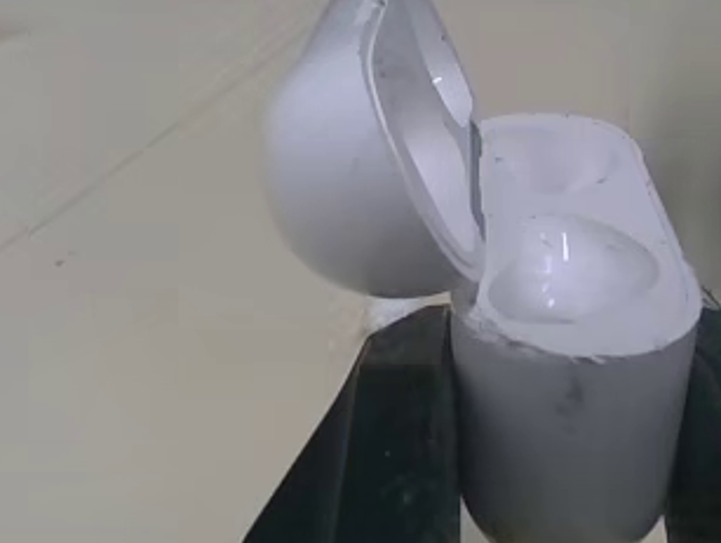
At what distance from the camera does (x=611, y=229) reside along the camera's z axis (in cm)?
8.1

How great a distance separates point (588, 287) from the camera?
0.243 ft

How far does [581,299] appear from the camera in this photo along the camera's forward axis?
0.241 feet

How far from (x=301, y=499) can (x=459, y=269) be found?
0.022m

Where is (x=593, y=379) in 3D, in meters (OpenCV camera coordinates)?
(0.018, 0.008, 0.069)

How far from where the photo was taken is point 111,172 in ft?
1.272

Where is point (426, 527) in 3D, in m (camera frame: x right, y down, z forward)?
(0.005, 0.017, 0.062)

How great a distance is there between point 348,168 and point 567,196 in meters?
0.027

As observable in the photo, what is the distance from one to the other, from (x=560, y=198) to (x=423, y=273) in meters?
0.019

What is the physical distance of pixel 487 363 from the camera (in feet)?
0.238

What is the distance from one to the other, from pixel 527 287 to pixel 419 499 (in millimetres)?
21

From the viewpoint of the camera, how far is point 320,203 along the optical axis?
7.3 cm

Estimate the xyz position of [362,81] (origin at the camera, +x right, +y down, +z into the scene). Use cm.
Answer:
(0.0, -1.5, 7.1)

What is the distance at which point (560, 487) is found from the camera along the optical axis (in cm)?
7.4

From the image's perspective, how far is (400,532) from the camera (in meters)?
0.062

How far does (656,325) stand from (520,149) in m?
0.033

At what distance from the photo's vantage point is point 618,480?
7.4cm
